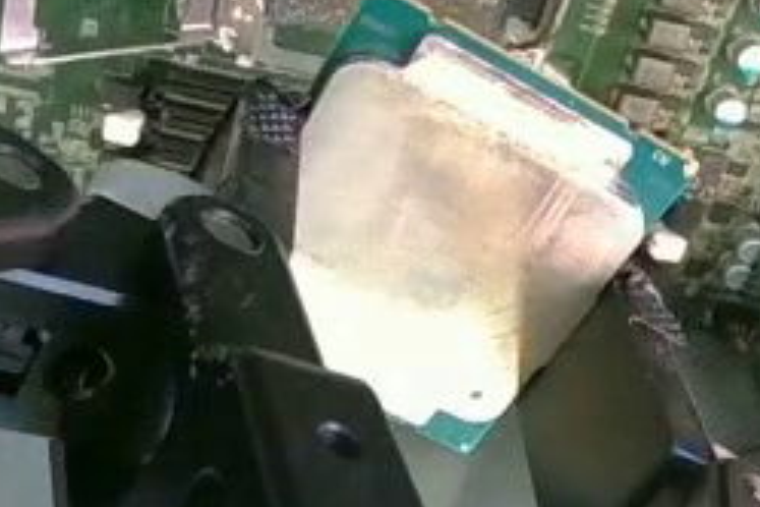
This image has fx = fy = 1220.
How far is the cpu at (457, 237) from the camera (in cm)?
15.0
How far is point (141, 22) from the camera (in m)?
0.31
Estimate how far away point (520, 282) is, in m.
0.15
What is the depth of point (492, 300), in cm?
14.9
